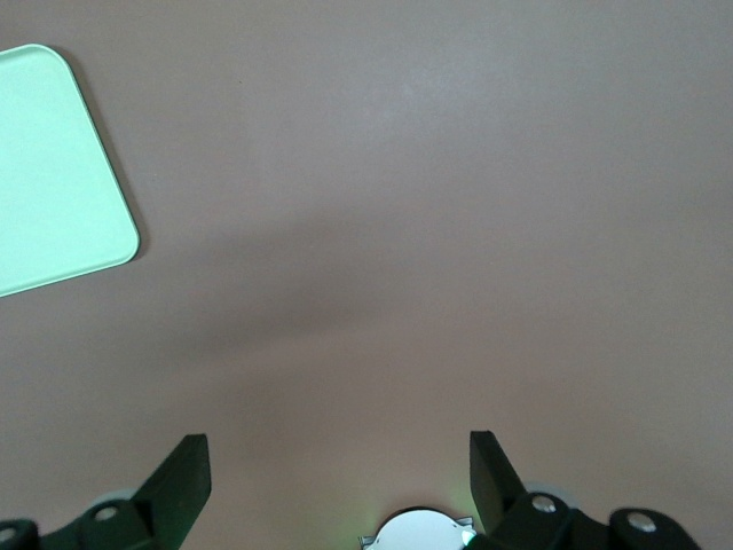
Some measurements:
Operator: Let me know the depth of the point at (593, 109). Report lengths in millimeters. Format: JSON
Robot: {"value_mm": 541}
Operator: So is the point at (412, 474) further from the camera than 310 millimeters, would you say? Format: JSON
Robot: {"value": true}
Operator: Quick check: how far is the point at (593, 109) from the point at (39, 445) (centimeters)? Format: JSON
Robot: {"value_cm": 89.2}
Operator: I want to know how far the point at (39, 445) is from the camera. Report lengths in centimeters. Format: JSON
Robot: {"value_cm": 64.6}
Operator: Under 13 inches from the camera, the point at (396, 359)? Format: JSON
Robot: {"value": false}
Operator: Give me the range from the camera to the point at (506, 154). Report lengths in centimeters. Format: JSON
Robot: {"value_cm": 55.3}
